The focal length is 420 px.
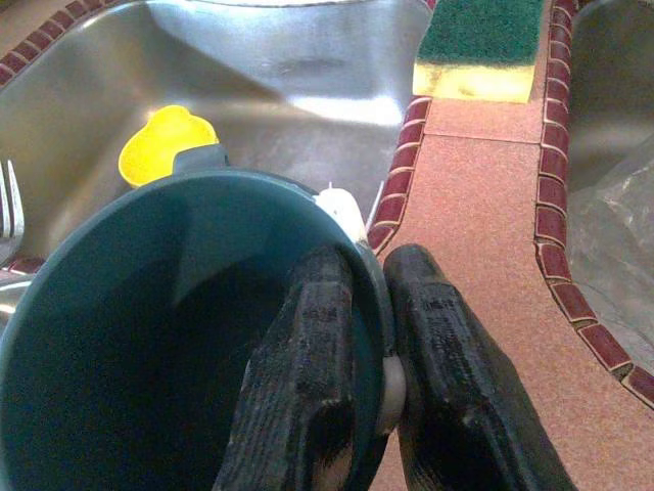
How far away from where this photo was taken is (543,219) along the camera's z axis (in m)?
0.200

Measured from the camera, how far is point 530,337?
0.169m

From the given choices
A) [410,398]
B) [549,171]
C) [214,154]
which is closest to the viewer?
[410,398]

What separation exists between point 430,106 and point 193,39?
0.340 m

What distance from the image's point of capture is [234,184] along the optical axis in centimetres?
8.9

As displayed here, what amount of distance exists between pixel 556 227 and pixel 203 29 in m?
0.424

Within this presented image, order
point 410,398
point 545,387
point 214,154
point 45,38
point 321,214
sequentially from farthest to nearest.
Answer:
point 45,38, point 545,387, point 214,154, point 321,214, point 410,398

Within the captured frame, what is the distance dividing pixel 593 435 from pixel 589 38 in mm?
308

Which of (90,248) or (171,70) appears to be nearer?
(90,248)

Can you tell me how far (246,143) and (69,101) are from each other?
197 mm

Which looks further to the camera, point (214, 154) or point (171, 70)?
point (171, 70)

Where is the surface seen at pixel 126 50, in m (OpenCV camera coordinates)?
(-0.237, -0.222, 0.482)

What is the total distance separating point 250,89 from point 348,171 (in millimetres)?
171

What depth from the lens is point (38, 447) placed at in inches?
2.79

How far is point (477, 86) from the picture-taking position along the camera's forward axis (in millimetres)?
246

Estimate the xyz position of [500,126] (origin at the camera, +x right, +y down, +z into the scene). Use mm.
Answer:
(100, -66, 238)

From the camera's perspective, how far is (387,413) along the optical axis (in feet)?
0.208

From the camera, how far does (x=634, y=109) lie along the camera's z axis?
361mm

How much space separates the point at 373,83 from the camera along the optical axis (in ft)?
1.434

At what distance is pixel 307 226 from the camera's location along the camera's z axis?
8.9 cm

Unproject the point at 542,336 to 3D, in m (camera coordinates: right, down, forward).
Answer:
(0.088, 0.039, 0.169)

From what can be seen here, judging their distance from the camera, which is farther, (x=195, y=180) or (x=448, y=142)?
(x=448, y=142)

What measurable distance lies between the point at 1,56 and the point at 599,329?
539mm
